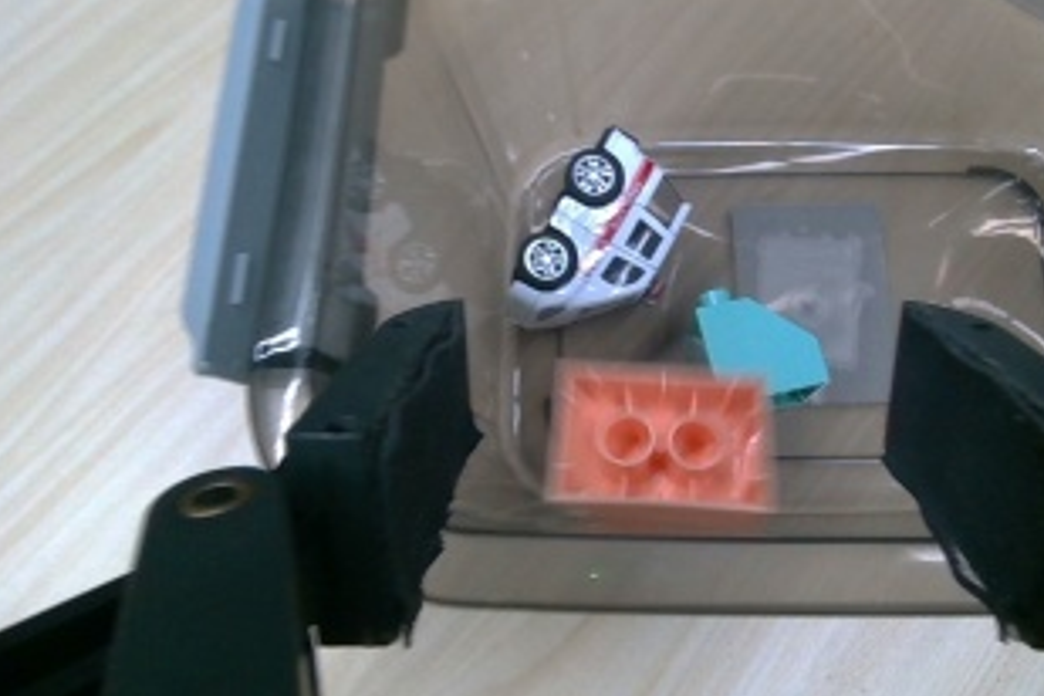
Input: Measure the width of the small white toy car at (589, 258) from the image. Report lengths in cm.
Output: 3.6
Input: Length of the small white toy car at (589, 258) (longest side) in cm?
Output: 5.7
